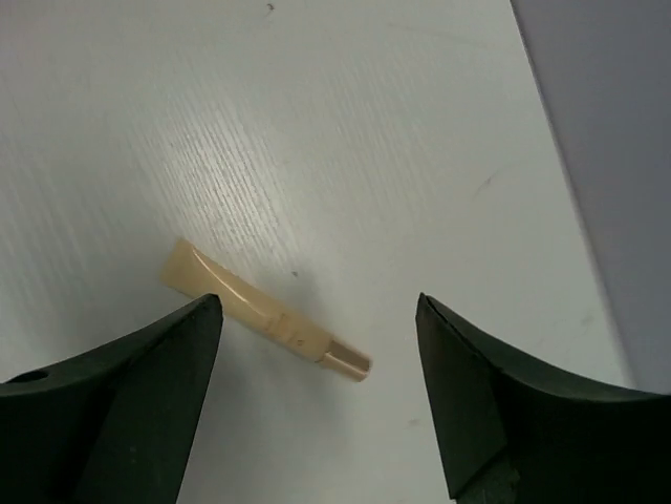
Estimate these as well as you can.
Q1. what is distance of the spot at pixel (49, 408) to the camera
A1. 60 millimeters

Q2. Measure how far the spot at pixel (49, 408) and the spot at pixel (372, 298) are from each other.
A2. 199 millimeters

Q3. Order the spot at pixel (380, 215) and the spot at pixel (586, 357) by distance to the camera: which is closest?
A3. the spot at pixel (380, 215)

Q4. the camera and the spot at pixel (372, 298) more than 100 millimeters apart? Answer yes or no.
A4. yes

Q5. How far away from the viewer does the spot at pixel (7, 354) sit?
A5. 197 millimeters

